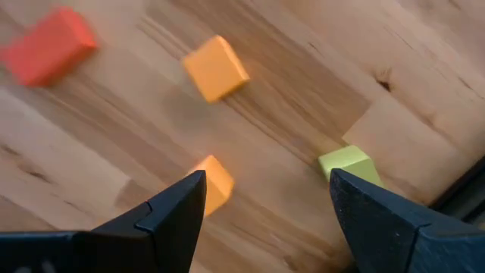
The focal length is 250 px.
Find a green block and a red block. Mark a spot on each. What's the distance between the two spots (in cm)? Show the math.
Green block: at (350, 164), depth ≈ 15.6 cm
Red block: at (46, 46), depth ≈ 17.1 cm
Offset across the image ≈ 22.2 cm
Depth offset = 17.1 − 15.6 = 1.5 cm
Distance = √(offset across the image² + depth offset²) = √(22.2² + 1.5²) = 22.3 cm
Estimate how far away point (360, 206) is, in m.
0.08
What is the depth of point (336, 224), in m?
0.20
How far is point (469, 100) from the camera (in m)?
0.17
